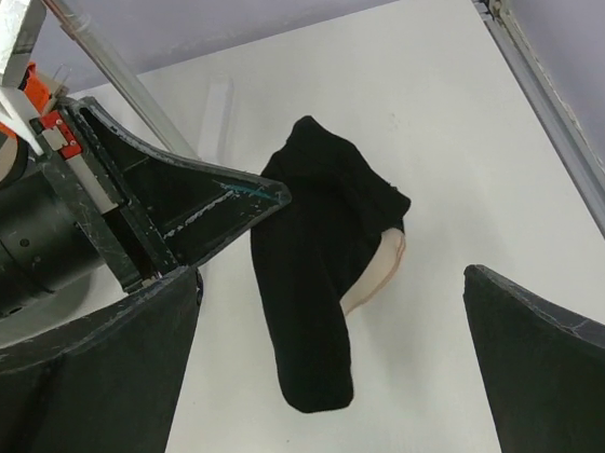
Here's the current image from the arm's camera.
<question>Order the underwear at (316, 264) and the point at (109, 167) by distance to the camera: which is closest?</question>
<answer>The nearer one is the point at (109, 167).</answer>
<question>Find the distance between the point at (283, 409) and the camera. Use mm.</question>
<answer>About 465 mm.</answer>
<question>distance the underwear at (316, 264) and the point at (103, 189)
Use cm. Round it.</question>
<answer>Looks like 13 cm.</answer>
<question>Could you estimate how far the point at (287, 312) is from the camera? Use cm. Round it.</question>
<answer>Roughly 29 cm.</answer>
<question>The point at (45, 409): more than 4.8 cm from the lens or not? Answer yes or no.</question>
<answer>yes</answer>
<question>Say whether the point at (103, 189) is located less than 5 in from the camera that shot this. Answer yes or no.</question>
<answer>no</answer>
